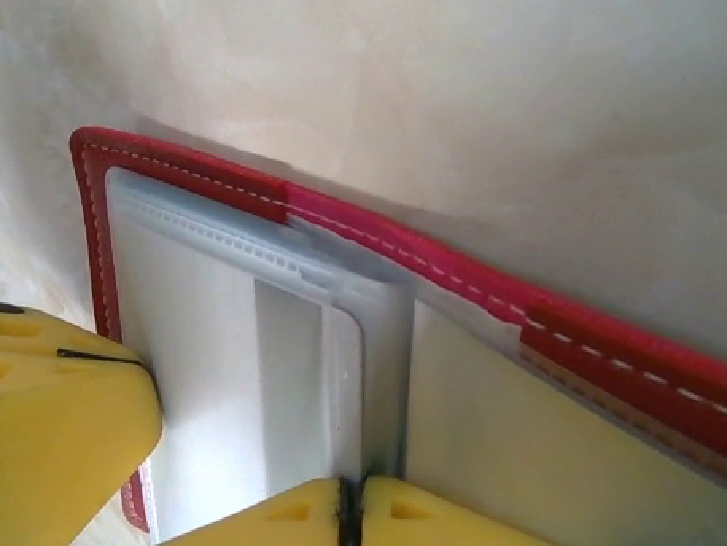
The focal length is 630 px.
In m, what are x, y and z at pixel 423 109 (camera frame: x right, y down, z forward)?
(0.007, -0.019, 0.072)

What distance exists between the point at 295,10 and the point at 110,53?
54 mm

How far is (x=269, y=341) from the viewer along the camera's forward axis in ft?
0.334

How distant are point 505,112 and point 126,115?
8.3cm

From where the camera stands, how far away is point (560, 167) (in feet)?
0.207

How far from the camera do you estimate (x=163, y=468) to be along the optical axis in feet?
0.497

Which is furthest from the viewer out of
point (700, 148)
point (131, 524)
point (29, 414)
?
point (131, 524)

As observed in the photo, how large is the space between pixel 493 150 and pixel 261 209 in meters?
0.042

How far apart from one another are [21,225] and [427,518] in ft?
0.531

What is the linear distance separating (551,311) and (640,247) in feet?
0.038

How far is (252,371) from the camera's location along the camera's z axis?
109 mm

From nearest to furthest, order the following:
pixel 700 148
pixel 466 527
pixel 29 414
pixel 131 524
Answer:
1. pixel 700 148
2. pixel 466 527
3. pixel 29 414
4. pixel 131 524

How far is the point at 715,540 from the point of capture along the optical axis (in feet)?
0.210

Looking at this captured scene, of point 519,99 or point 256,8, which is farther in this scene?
point 256,8

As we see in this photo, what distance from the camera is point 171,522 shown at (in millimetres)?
160

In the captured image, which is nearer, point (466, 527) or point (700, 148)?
point (700, 148)

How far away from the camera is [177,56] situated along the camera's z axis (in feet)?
0.336

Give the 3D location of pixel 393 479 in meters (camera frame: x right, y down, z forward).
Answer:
(0.004, 0.029, 0.088)

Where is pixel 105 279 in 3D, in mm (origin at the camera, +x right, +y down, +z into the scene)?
(-57, 1, 137)

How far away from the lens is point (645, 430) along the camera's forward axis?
0.065 meters

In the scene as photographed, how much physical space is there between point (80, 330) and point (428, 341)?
80 millimetres

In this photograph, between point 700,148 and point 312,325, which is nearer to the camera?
point 700,148

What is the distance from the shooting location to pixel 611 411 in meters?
0.067
